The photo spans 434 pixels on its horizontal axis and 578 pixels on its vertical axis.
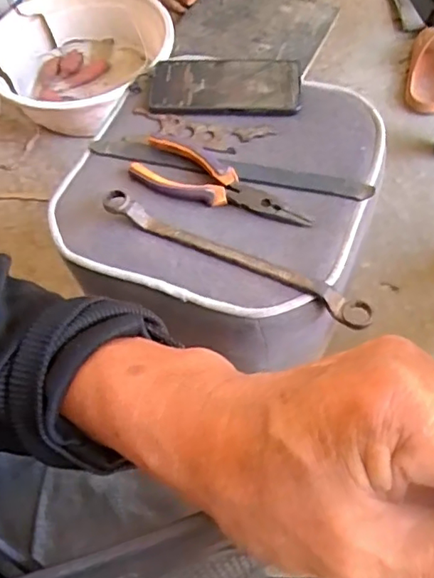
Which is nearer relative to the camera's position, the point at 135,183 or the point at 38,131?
the point at 135,183

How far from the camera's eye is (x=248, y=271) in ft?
1.644

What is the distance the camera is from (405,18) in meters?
1.026

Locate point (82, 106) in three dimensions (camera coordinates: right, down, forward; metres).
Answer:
(-0.224, -0.305, 0.929)

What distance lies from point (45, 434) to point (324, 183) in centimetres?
38.5

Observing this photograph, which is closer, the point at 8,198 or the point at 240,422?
the point at 240,422

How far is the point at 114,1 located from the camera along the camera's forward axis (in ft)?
3.274

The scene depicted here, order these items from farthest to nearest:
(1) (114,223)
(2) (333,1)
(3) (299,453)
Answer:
(2) (333,1) > (1) (114,223) > (3) (299,453)

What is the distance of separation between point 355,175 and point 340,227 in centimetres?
5.8

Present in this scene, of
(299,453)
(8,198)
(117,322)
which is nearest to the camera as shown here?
(299,453)

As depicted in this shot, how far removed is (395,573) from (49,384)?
13.9cm

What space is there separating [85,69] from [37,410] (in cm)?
98.8

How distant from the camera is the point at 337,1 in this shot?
108.1cm

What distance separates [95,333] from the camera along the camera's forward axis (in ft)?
0.779

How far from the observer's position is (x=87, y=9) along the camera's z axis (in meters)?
1.043

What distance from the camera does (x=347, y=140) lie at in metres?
0.566

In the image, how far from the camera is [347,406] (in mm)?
163

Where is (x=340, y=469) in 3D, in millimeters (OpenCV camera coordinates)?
(35, 51, 161)

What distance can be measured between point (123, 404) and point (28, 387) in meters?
0.044

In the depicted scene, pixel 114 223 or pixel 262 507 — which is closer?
pixel 262 507

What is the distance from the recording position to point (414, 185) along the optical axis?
923 mm

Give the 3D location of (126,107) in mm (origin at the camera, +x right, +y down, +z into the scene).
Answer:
(-100, -200, 611)

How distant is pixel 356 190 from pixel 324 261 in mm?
76
